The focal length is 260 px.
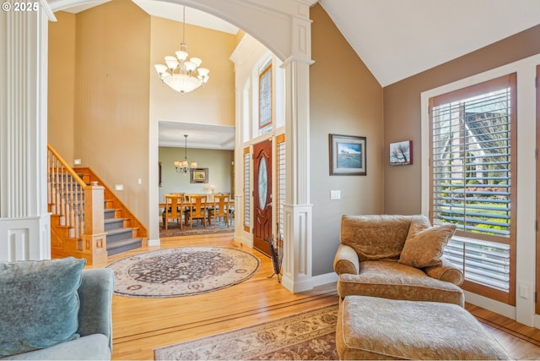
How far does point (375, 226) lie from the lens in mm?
2725

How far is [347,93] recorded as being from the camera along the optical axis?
342cm

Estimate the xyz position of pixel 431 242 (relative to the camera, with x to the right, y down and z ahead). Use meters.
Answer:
(1.43, 0.55, 2.30)

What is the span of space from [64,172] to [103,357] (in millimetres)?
5331

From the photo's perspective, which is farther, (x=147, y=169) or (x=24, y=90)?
(x=147, y=169)

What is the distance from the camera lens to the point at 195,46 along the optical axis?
5.96 m

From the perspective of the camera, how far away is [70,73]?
225 inches

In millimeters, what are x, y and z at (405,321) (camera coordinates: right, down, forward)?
(771, 802, 1477)

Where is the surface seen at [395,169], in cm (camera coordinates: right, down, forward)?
(170, -15, 353)

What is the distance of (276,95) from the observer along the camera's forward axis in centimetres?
428

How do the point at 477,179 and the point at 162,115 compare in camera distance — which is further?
the point at 162,115

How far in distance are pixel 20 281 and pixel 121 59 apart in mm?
5626

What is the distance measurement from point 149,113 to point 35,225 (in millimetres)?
4170

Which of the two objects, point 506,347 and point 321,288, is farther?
point 321,288

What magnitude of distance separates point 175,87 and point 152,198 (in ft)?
7.88

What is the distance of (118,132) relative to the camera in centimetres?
562

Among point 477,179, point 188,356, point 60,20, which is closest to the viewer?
point 188,356

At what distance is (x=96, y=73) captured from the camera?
560 cm

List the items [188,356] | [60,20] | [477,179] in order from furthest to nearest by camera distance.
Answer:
1. [60,20]
2. [477,179]
3. [188,356]

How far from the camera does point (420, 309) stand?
5.32ft

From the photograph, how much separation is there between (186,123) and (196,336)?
476 centimetres

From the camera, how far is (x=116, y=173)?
5.64 metres

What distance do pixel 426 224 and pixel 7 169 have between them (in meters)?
3.63
